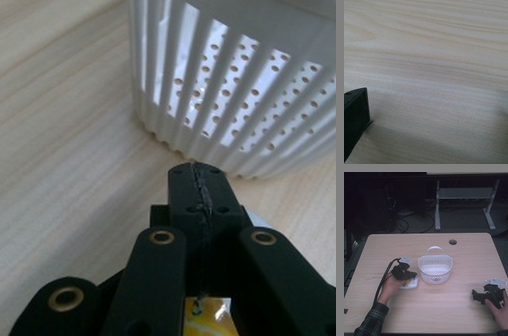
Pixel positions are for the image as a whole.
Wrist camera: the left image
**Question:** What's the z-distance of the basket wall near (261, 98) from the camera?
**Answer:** 88 millimeters.

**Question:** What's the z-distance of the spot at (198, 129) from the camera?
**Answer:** 116 millimeters.

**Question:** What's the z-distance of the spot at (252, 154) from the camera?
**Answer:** 118 millimeters.

